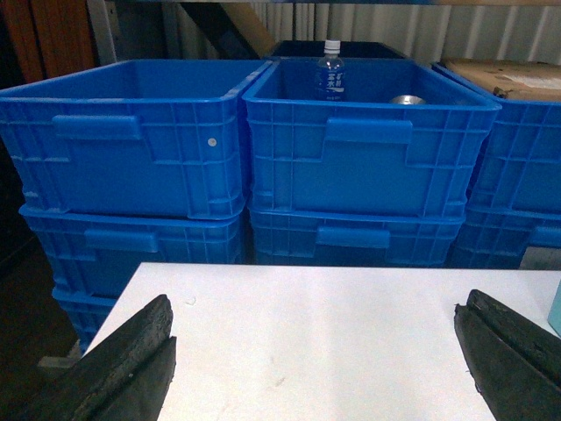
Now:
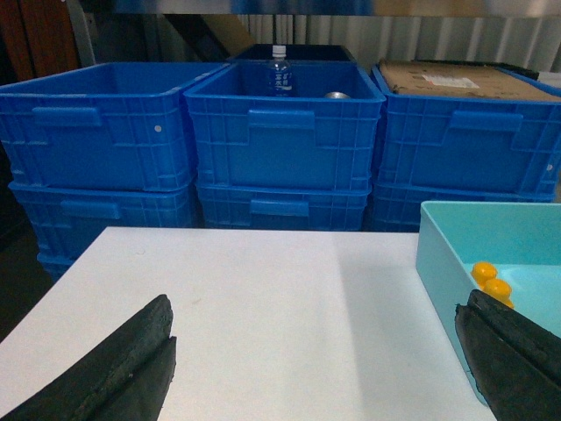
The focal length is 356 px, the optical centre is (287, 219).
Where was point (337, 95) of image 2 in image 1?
[408, 99]
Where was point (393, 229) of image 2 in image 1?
[480, 259]
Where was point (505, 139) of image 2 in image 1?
out of view
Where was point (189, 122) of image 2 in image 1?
[245, 132]
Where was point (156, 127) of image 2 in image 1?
[210, 140]
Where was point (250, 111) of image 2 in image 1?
[329, 121]
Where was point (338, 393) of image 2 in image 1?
out of view
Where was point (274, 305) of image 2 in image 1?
[386, 384]
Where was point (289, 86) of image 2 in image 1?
[342, 87]
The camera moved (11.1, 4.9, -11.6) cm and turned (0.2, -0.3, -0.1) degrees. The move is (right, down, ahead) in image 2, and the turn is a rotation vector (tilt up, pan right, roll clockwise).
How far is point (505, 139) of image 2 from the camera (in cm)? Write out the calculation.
In image 1: out of view, so can't triangulate
Depth by eye ≈ 57.4 cm
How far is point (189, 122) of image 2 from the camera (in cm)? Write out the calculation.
In image 1: (245, 132)
Lens distortion: small
With the camera's turn undone = (245, 132) rotated by (-0.2, 0.3, 0.1) degrees = (247, 133)
Parallax in x = 247 - 189 = 58 px
Pixels from centre = 247 - 287 = -40 px
Depth = (focal length × move right - pixels from centre × move ahead) / parallax = (356 × 11.1 - (-40) × (-11.6)) / 58 = (3951.6 - 464) / 58 = 3487.6 / 58 = 60.1 cm
